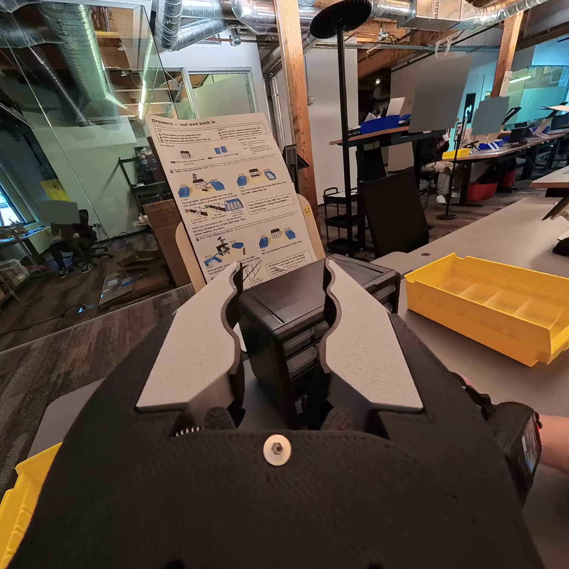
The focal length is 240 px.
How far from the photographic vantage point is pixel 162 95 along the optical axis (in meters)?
3.22

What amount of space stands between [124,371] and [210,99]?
4.65 meters

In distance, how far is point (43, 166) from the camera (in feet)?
15.82

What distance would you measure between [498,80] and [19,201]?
9534 mm

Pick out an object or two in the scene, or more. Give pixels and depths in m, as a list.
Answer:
- yellow compartment bin (492, 311): 0.464 m
- printed instruction sheet (231, 191): 0.544 m
- small black cabinet (277, 311): 0.363 m

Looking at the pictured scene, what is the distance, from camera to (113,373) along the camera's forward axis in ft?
0.23

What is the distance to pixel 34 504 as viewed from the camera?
12.60 inches

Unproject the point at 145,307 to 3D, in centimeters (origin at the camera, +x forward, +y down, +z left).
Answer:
(251.9, 23.9, 146.2)

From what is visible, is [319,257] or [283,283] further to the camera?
[319,257]

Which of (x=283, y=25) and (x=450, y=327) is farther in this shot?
(x=283, y=25)

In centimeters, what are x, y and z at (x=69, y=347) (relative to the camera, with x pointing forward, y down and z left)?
(208.9, 54.9, 187.9)

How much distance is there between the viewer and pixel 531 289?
1.851 ft

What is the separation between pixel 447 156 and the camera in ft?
12.33

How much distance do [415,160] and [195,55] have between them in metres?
3.19

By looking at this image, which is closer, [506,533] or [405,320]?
[506,533]

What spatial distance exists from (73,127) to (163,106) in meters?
2.82

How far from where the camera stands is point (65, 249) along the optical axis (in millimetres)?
4142

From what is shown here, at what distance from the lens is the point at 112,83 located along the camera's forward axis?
4213mm
